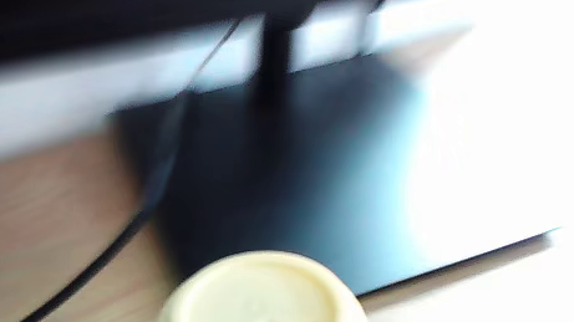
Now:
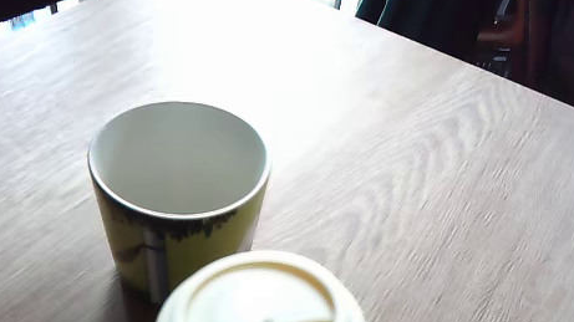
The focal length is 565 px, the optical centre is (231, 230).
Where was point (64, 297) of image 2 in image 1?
out of view
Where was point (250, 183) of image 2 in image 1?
out of view
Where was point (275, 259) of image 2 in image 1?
moved
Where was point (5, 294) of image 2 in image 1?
out of view
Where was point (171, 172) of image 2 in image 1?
out of view
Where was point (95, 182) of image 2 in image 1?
out of view
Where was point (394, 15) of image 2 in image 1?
out of view
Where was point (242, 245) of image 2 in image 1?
out of view
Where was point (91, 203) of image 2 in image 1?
out of view
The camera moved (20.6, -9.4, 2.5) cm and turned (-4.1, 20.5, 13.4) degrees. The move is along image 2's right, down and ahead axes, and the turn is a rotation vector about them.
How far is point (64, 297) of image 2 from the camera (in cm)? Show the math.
Match in image 1: out of view, so can't triangulate
Depth ≈ 29.5 cm
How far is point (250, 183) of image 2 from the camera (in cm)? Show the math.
Match in image 1: out of view, so can't triangulate
Depth ≈ 28.3 cm
